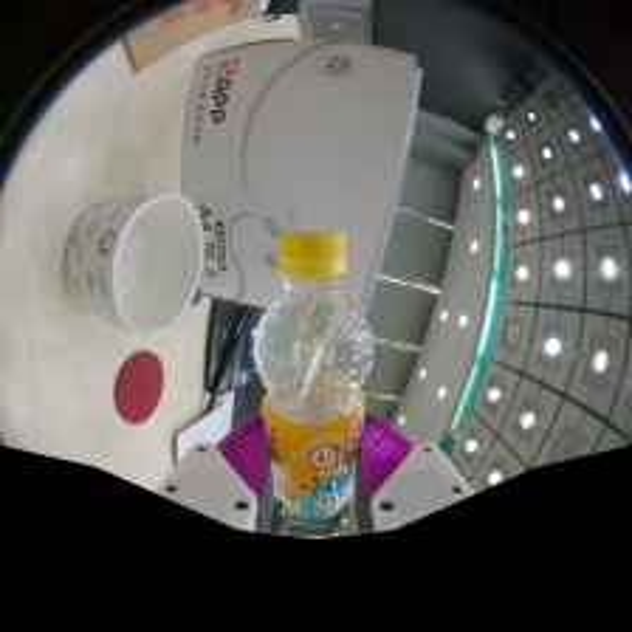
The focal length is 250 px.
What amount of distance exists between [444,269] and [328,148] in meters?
5.334

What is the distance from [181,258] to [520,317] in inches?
122.40

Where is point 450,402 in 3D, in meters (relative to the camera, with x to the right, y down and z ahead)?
(2.113, 1.372, 3.316)

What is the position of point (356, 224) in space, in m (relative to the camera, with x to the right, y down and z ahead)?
(0.035, -0.079, 0.202)

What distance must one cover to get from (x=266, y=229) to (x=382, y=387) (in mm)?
5960

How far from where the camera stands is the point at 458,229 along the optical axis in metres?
4.150

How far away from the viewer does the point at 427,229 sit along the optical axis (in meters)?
4.503

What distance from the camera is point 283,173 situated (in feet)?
0.614

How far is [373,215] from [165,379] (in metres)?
0.303

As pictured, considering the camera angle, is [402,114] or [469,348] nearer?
[402,114]

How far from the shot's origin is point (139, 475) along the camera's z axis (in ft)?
0.631

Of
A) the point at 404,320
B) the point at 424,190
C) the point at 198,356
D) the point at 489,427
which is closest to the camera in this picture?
the point at 198,356

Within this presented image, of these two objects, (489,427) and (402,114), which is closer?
(402,114)

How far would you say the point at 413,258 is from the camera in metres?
4.715

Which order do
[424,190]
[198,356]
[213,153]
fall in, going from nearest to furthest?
[213,153] < [198,356] < [424,190]

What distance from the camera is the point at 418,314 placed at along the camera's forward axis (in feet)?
16.557

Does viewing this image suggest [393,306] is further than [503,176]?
Yes

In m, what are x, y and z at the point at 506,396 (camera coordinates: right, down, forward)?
(2.123, 0.907, 2.010)

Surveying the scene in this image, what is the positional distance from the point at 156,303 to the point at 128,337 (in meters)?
0.078

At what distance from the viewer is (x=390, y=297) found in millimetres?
5013

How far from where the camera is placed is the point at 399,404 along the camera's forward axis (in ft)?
18.412

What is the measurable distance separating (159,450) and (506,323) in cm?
334.6

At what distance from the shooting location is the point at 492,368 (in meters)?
2.481
